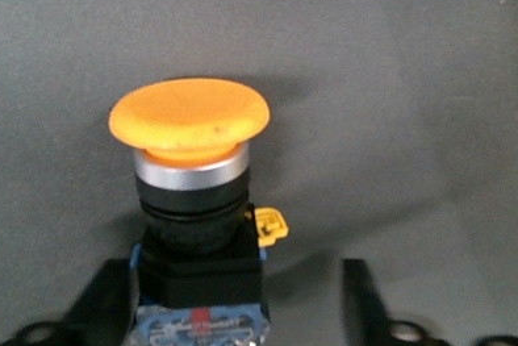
Relative to the camera, the yellow button at (189,120) sits at a depth of 4.8 inches.
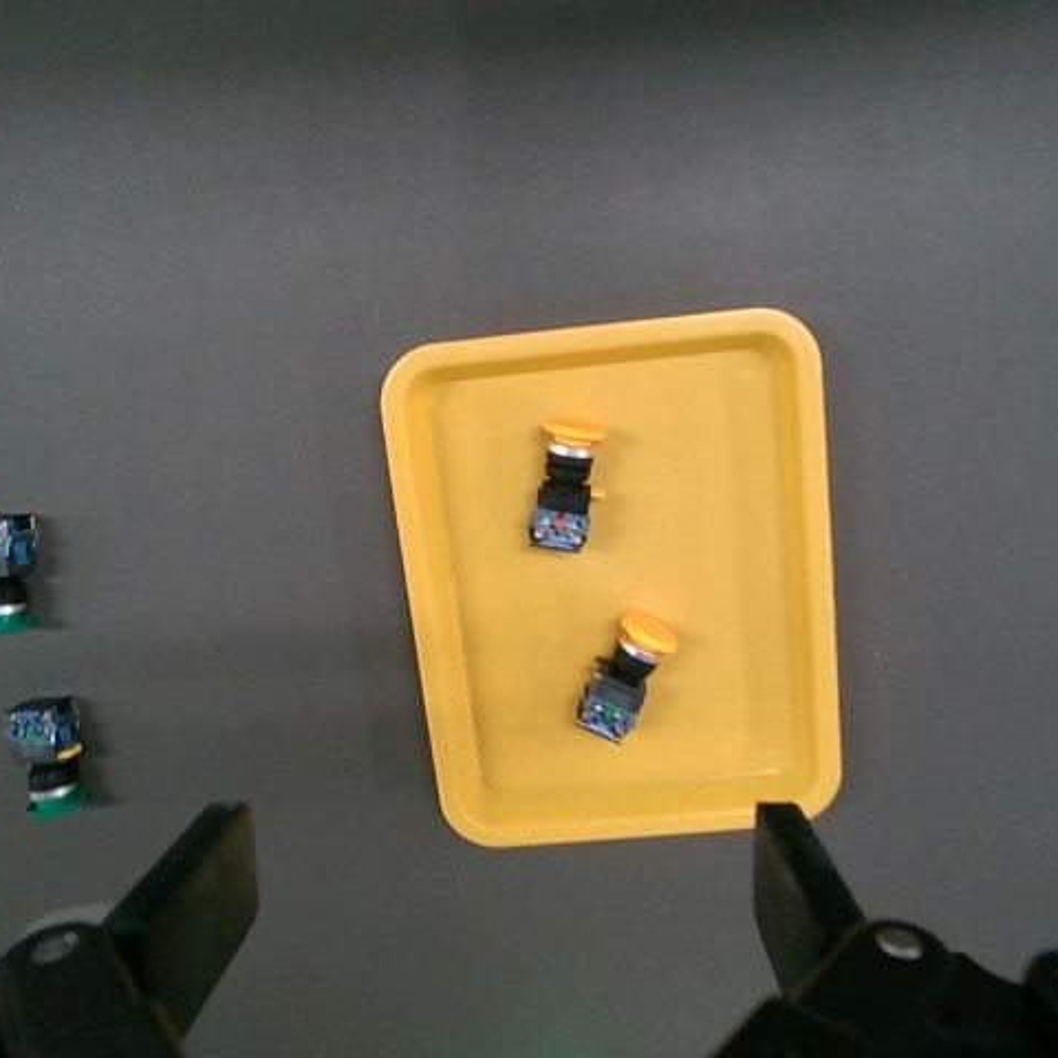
Relative to the camera, the yellow tray at (710,527) sits at a depth of 21.8 inches.
